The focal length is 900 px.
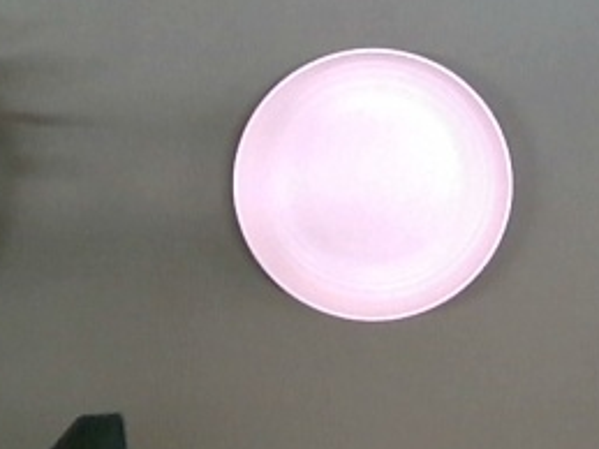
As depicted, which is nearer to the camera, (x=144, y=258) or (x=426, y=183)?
(x=426, y=183)

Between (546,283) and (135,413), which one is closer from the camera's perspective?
(546,283)

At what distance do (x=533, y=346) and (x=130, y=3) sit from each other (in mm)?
389

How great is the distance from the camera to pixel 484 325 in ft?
2.231

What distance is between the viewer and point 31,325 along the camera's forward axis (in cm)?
72.2

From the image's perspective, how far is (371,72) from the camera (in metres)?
0.630

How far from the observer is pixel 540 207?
25.62 inches

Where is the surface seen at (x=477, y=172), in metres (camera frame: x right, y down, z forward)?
(0.128, -0.037, 0.638)

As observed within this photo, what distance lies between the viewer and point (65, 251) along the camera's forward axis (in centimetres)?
70.3

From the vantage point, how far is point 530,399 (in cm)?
69.1

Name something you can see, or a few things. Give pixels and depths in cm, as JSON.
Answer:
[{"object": "pink plate", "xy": [373, 186], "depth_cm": 65.4}]

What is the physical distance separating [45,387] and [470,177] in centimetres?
35.8

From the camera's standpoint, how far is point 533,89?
629 millimetres

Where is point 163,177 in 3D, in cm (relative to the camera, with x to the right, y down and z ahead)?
(-9.7, -3.6, 67.9)

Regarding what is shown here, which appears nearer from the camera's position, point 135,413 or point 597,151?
point 597,151

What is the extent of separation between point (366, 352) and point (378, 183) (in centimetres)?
13.3

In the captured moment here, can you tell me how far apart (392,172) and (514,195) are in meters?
0.093

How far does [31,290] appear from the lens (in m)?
0.714
